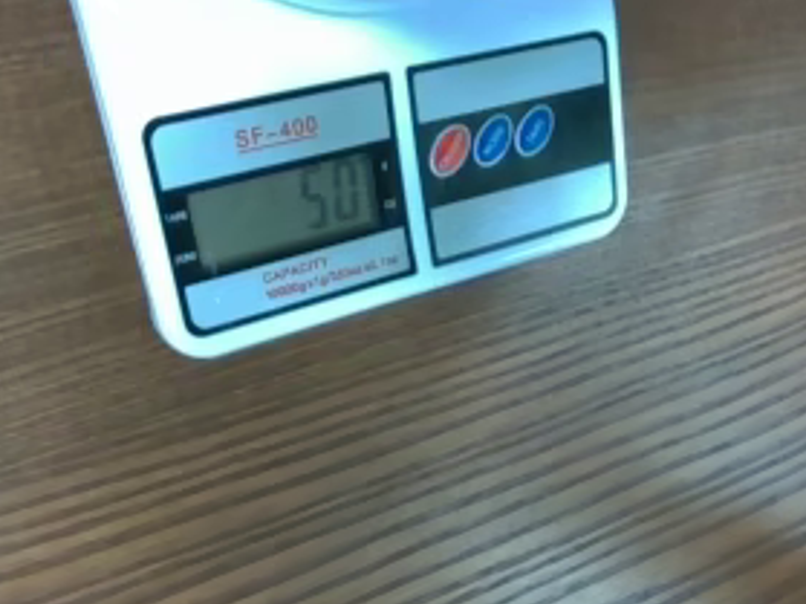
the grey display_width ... 2 centimetres.
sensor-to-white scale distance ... 25 centimetres.
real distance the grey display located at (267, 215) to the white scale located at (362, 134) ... 3 centimetres.
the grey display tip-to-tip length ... 5 centimetres.
